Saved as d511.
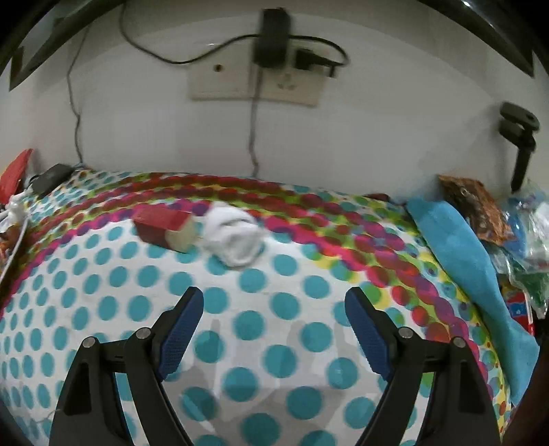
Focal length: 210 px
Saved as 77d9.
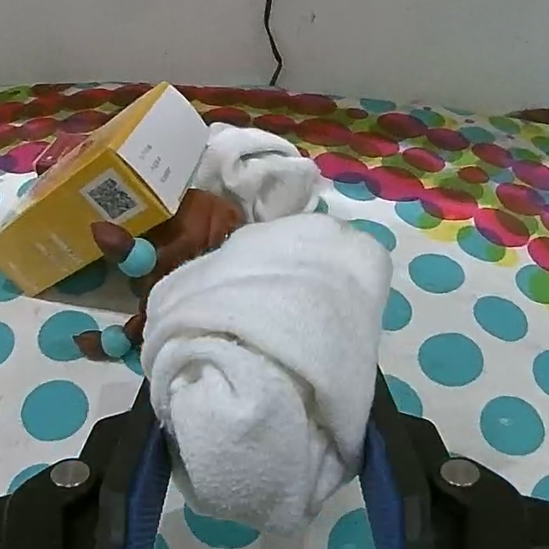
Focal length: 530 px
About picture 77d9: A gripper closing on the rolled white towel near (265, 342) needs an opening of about 44 mm.
